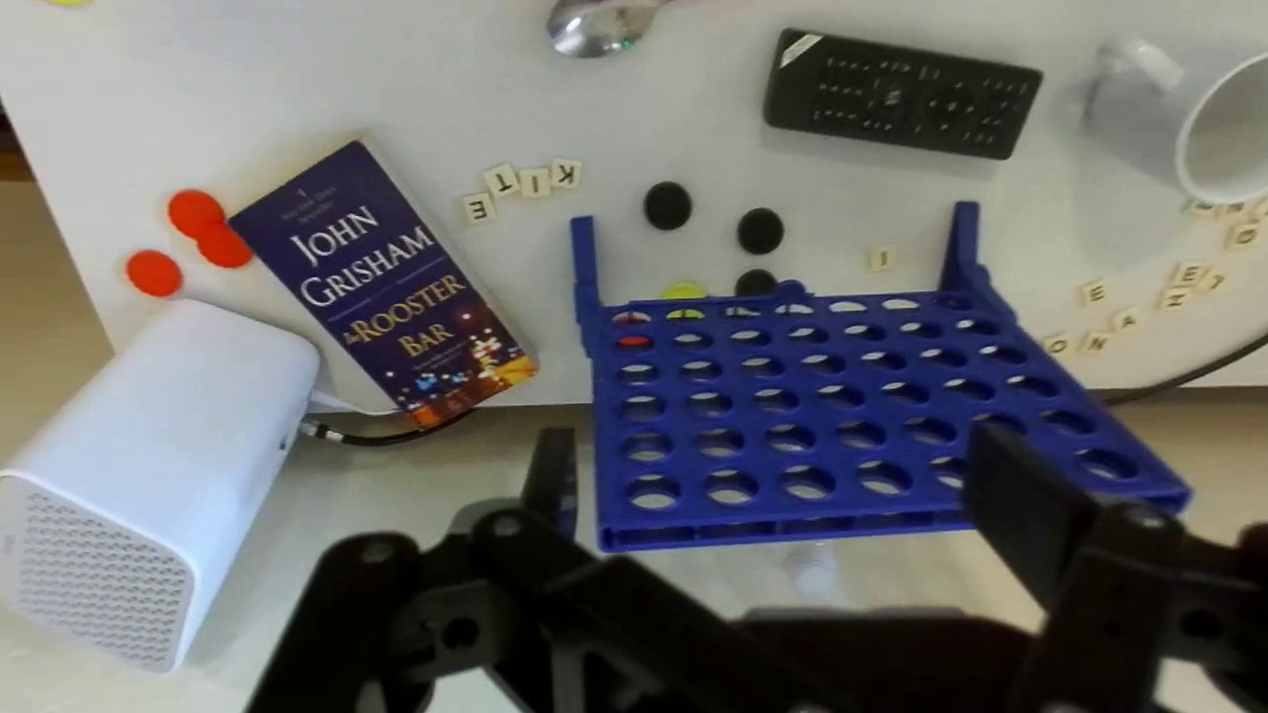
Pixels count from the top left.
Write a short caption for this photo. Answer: Robot gripper facing a blue game grid and tabletop clutter
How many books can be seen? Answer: There is one book.
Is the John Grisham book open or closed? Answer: Closed, front cover up
